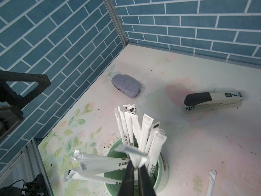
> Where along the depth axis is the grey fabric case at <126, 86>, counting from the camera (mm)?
The depth of the grey fabric case at <126, 86> is 460 millimetres.
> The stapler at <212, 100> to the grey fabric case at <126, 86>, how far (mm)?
A string stretched from the stapler at <212, 100> to the grey fabric case at <126, 86> would measure 297 millimetres.
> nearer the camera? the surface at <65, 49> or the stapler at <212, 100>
Out of the surface at <65, 49> and the stapler at <212, 100>, closest to the camera is the stapler at <212, 100>.
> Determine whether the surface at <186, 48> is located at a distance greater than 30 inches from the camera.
no
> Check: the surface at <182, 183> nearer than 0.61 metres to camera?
yes
